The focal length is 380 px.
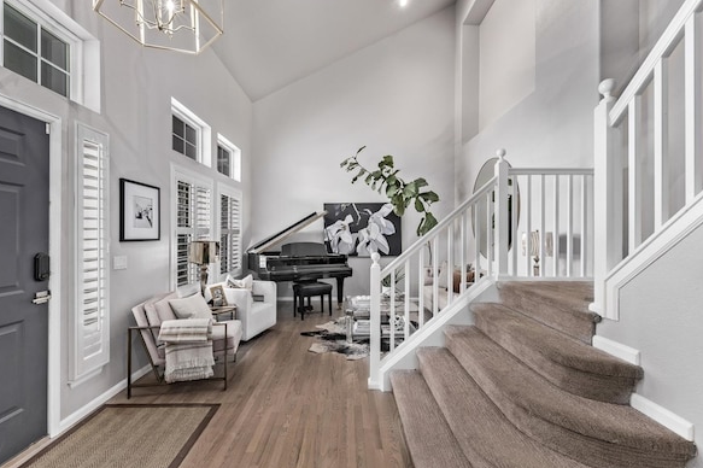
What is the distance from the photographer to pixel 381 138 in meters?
7.28

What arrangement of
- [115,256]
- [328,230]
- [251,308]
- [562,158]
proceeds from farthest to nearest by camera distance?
1. [328,230]
2. [251,308]
3. [562,158]
4. [115,256]

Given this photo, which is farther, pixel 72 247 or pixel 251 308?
pixel 251 308

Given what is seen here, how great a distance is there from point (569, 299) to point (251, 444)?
2197 mm

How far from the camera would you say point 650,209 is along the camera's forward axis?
9.58 ft

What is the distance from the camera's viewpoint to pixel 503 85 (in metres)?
5.76

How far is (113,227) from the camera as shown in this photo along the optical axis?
3.09 m

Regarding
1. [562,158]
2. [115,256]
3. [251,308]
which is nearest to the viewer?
[115,256]

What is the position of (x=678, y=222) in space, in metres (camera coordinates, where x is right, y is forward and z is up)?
(1.33, 1.55, 0.05)

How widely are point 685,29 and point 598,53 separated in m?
2.00

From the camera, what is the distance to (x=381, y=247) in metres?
7.14

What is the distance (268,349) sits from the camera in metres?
4.35

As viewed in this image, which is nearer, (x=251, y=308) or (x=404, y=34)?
(x=251, y=308)

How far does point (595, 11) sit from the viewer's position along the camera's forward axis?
3.32 metres

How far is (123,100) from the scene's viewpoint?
10.5 ft

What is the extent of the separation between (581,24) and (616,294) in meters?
2.88

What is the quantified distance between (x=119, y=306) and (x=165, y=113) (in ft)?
6.65

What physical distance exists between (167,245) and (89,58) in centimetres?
184

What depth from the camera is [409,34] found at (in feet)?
23.7

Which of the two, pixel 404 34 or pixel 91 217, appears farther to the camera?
pixel 404 34

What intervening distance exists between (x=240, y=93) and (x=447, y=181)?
408 cm

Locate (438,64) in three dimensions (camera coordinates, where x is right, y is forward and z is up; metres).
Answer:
(1.66, 7.25, 3.24)

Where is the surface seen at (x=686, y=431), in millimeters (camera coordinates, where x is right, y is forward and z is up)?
(1301, 1467, -766)
